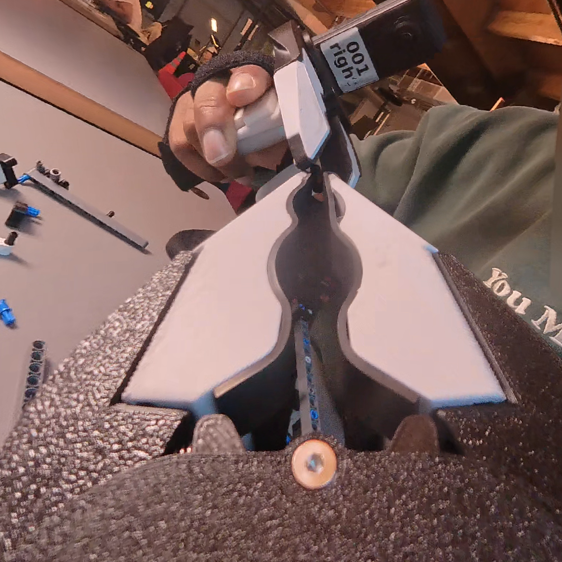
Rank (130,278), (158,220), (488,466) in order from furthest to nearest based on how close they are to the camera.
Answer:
(158,220), (130,278), (488,466)

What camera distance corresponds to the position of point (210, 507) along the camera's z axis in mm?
54

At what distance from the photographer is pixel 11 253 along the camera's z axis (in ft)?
0.941

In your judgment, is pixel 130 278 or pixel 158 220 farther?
pixel 158 220

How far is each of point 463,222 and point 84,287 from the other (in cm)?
31.5

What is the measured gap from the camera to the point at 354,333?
0.077 meters

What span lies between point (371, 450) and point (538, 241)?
21.3 cm

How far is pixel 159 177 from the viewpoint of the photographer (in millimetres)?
577

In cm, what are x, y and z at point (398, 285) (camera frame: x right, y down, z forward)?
(2.7, 0.1, 8.6)

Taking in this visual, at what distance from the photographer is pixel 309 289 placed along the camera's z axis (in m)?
0.405

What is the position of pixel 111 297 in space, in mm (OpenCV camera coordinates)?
(-123, 8, 310)

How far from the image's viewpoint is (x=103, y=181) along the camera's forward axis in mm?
455

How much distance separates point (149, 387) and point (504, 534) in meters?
0.056

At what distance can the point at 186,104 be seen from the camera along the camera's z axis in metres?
0.245

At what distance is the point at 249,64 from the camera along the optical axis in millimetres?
206

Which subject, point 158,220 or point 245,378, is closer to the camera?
point 245,378

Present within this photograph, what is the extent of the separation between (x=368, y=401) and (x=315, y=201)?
0.267 ft
